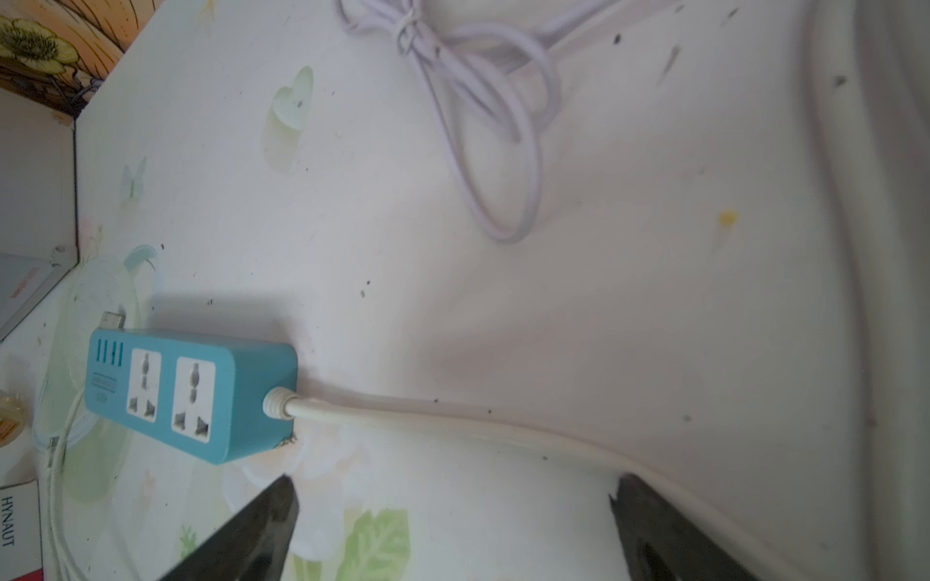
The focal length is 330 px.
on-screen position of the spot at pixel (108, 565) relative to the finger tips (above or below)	below
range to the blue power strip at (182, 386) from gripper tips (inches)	6
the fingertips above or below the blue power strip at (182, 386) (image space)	below
